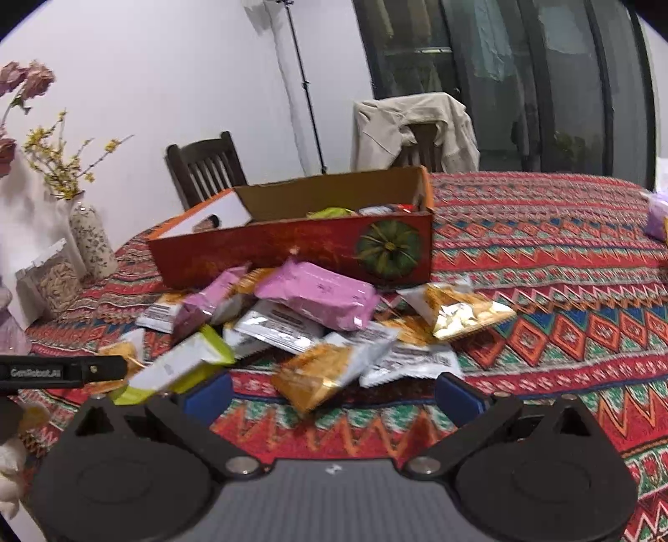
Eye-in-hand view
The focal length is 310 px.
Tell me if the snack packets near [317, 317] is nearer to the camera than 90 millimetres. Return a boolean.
False
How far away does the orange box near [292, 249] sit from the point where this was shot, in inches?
11.2 inches
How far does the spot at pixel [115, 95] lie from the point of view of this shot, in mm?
575 millimetres
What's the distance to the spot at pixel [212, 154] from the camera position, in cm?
103.3 centimetres
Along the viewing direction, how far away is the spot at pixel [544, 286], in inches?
9.3 inches
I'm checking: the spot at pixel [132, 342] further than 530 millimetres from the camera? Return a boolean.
False
